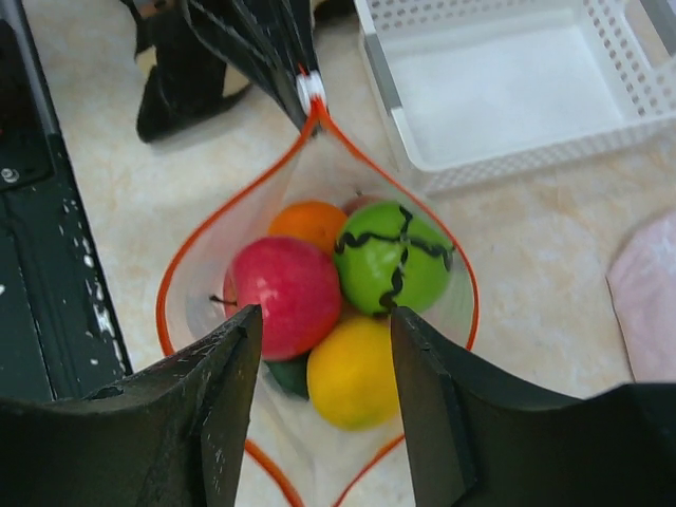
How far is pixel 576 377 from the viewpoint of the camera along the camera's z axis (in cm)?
38.6

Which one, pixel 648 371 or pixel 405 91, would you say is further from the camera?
pixel 405 91

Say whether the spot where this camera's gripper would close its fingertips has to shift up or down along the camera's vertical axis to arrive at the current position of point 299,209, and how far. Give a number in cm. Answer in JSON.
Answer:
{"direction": "up", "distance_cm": 5.6}

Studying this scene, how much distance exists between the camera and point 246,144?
1.413 ft

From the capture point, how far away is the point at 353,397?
0.784 feet

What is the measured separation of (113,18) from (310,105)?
421 mm

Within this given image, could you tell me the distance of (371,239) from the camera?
0.26m

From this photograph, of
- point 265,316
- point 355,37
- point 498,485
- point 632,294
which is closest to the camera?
point 498,485

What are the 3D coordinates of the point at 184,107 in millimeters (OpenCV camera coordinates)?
(-149, -145, 398)

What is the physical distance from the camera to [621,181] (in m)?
0.44

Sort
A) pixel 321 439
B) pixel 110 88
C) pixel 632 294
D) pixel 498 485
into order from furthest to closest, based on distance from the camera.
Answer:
pixel 110 88, pixel 632 294, pixel 321 439, pixel 498 485

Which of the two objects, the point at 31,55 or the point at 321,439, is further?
the point at 31,55

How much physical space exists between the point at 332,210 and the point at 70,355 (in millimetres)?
271

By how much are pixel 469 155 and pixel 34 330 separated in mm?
452

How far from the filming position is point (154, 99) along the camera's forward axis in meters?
0.39

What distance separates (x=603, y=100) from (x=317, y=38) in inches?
13.04

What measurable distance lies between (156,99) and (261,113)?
0.338 feet

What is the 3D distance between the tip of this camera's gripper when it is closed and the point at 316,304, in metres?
0.10

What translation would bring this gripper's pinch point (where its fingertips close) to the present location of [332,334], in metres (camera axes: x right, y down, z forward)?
(0.000, 0.028, 0.111)

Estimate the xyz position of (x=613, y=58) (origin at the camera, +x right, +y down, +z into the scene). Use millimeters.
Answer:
(304, -219, 452)

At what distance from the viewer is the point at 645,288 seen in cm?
38.0

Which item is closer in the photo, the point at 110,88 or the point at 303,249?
the point at 303,249

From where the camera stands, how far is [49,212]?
15.72 inches

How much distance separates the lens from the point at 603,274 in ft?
1.35

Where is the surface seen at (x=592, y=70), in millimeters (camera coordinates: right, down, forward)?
(293, -215, 471)

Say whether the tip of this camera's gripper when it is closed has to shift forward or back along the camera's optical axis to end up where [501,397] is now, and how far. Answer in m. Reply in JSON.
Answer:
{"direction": "back", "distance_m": 0.080}

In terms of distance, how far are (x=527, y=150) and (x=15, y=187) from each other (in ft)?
1.58
